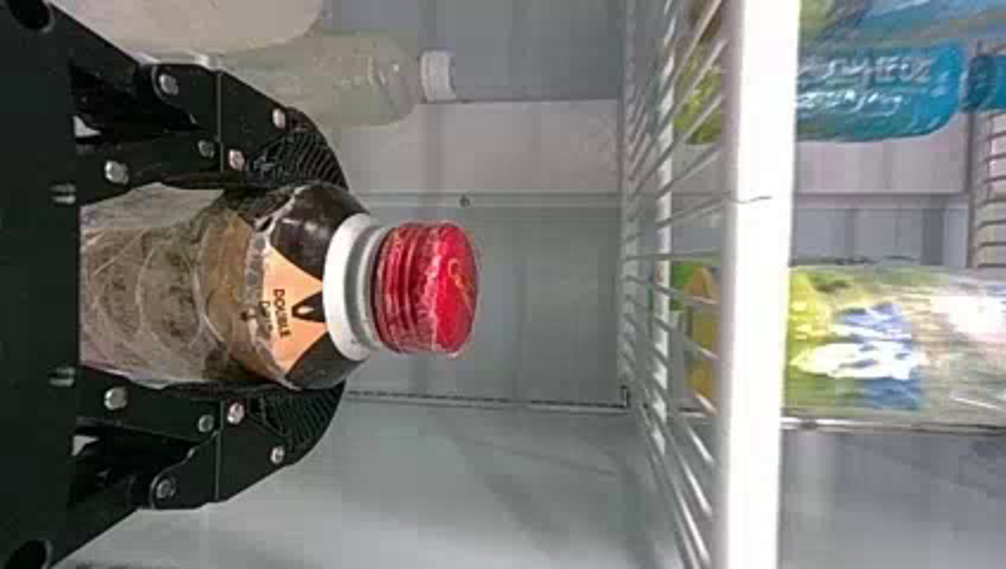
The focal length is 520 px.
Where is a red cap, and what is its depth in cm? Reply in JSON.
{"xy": [428, 266], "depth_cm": 14.7}
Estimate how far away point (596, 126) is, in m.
0.46
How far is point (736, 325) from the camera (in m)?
0.13
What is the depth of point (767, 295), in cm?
12.4
